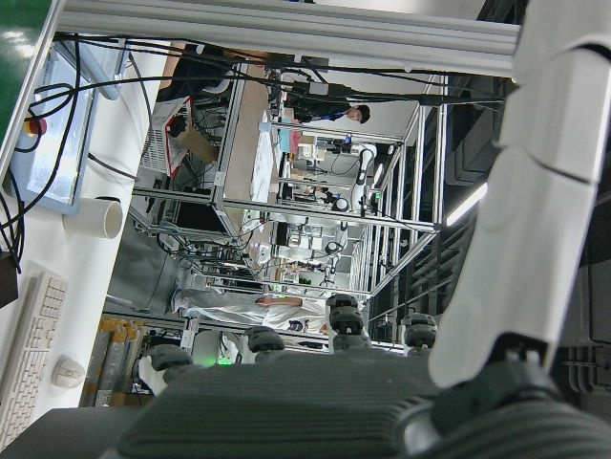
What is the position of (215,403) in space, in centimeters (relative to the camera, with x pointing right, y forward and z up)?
(-2.2, 10.8, -4.1)

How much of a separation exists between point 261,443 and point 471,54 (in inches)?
22.35

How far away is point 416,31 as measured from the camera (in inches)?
21.58

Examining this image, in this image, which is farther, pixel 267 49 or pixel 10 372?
pixel 10 372

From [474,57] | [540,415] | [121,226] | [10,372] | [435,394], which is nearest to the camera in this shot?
[540,415]

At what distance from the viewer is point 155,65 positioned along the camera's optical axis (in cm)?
127.3

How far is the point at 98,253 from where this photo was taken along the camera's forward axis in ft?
3.583

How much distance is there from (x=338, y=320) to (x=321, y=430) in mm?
131

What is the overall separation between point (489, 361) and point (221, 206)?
230.3cm

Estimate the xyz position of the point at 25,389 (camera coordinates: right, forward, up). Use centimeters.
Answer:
(-53.2, 83.2, -29.7)

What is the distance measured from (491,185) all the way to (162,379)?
20.8 centimetres

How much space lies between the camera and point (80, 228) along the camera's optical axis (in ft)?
3.063

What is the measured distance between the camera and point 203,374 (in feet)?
0.392

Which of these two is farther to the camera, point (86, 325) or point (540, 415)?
point (86, 325)

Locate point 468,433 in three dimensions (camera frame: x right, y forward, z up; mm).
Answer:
(34, 92, -42)

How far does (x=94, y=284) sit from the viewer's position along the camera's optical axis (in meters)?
1.095

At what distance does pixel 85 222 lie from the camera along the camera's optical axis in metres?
0.927

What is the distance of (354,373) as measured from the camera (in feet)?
0.410

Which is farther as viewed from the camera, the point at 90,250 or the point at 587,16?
the point at 90,250

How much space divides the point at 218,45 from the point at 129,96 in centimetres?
70.6

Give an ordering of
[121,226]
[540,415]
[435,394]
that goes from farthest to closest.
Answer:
[121,226] → [435,394] → [540,415]

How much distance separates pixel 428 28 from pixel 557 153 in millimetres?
527

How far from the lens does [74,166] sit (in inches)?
35.97
